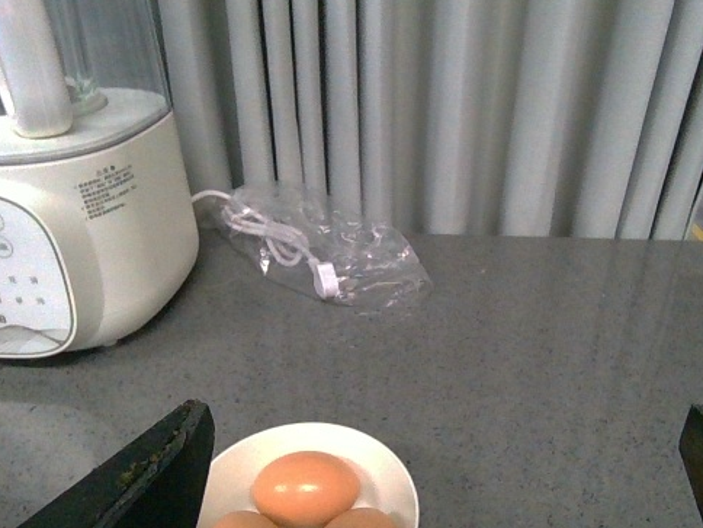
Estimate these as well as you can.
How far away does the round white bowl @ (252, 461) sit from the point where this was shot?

32cm

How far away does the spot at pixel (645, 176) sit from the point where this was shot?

62cm

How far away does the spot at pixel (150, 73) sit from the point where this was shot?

53cm

